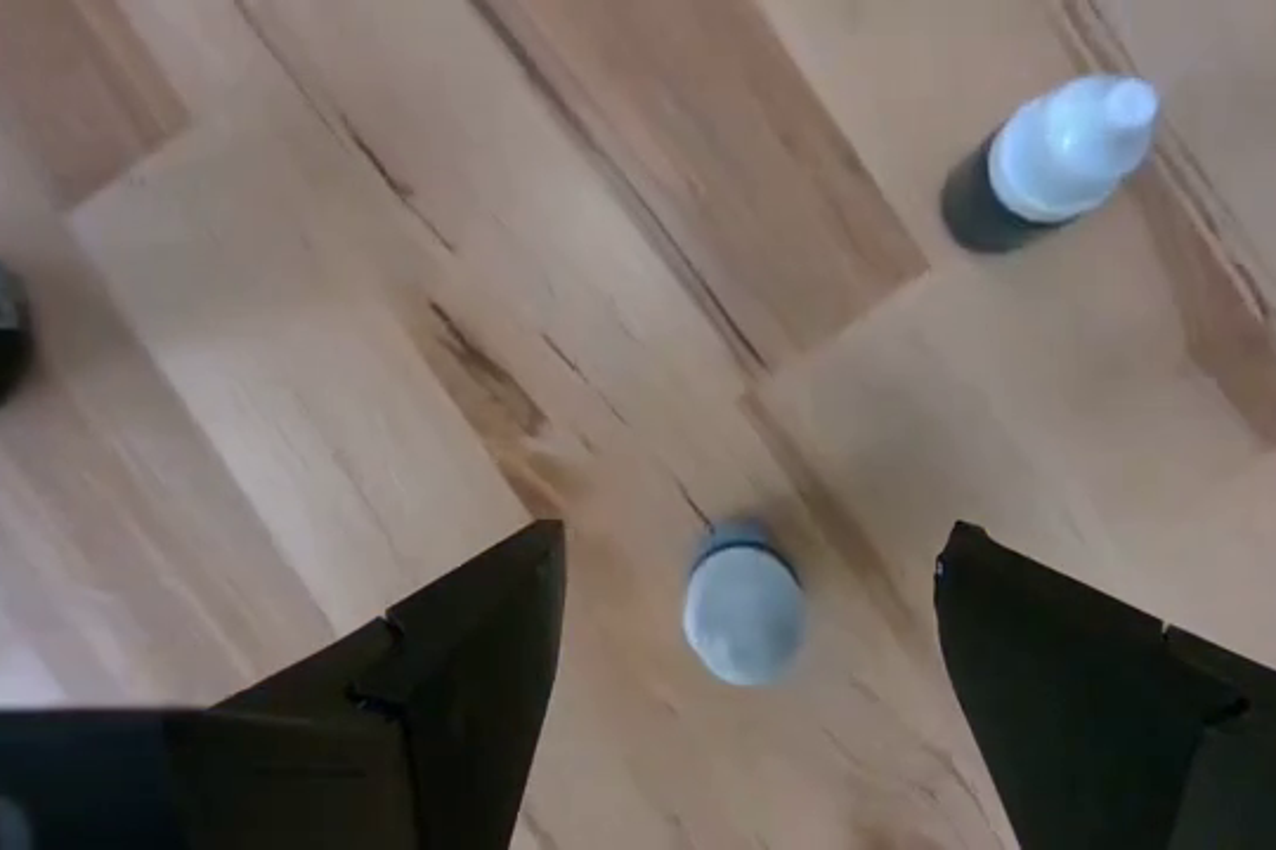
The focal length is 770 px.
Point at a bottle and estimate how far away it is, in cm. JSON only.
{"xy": [1052, 164], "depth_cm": 10.2}
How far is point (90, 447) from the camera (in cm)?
14.7
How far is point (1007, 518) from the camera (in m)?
0.142
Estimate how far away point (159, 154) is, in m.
0.145
